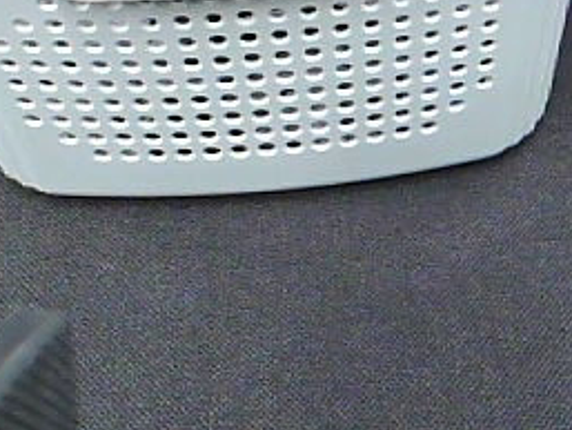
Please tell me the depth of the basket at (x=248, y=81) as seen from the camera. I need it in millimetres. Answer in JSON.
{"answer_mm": 379}

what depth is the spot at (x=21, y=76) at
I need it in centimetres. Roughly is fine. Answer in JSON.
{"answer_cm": 38}

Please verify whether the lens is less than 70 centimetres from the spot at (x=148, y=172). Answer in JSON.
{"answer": true}

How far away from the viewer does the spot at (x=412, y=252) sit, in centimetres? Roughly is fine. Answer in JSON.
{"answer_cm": 42}

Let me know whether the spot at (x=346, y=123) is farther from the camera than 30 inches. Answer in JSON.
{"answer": false}

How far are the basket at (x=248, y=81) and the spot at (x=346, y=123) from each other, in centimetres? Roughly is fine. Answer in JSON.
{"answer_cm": 4}

